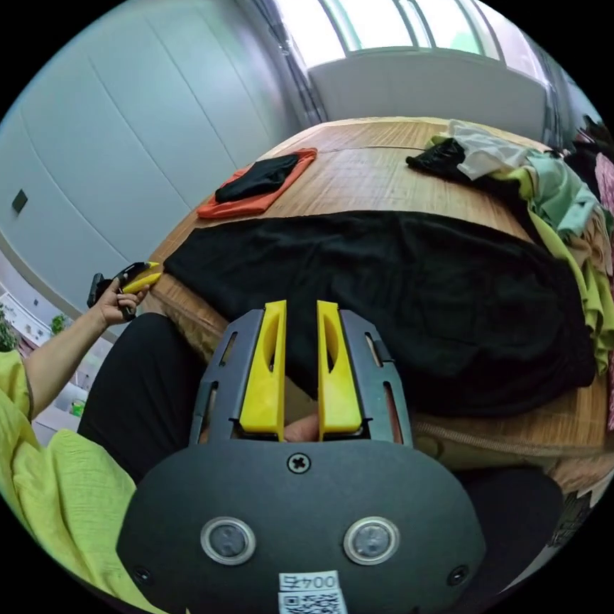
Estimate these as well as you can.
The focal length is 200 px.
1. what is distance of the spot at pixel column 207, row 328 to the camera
0.321m
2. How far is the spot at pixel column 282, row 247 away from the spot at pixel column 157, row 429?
0.398m
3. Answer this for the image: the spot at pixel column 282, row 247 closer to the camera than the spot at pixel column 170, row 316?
Yes
